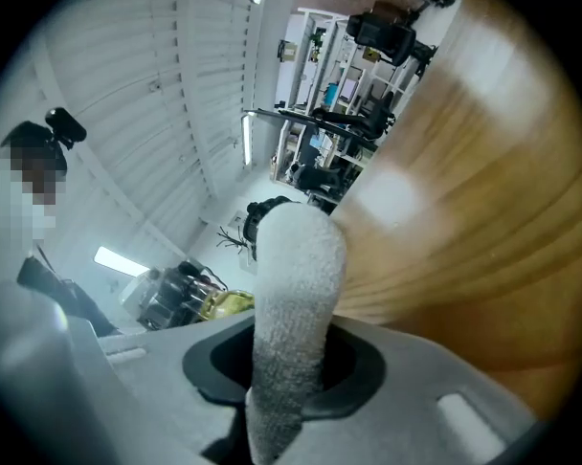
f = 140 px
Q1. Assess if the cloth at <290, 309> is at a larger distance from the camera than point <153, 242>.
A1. Nope

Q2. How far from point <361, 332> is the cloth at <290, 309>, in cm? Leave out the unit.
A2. 4.9

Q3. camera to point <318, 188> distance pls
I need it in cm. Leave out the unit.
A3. 235.2

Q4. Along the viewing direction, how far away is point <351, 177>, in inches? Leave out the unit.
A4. 90.1

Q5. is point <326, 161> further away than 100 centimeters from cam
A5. Yep

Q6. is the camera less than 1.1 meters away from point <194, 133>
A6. Nope

